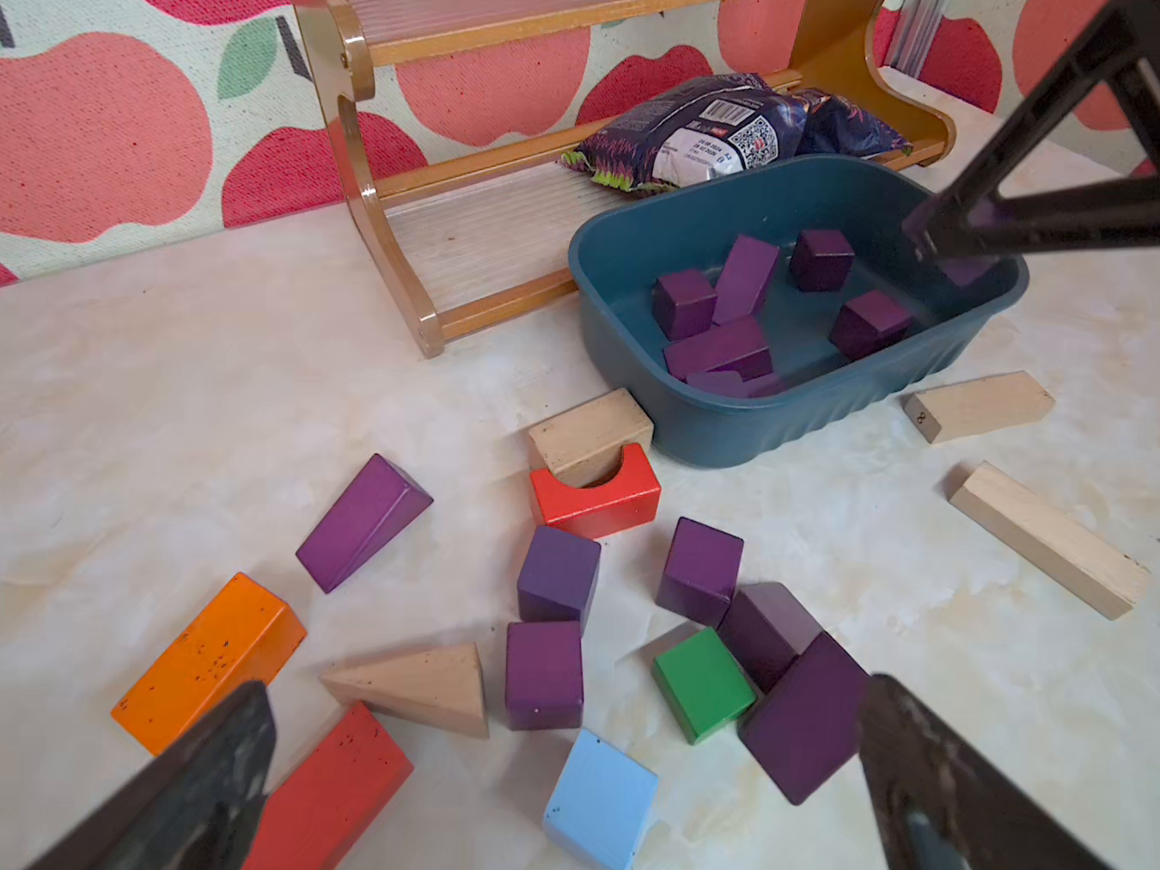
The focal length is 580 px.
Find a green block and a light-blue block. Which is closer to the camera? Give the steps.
Green block: at (698, 672), depth ≈ 23.2 cm
Light-blue block: at (606, 787), depth ≈ 19.3 cm
Comparison: 19.3 < 23.2
Closer: light-blue block
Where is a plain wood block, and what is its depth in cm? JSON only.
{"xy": [1024, 522], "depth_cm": 27.5}
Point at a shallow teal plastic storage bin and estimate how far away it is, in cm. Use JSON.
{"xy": [674, 231], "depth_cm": 37.3}
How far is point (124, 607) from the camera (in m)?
0.264
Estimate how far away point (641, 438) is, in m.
0.296
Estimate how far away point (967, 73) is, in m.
0.678
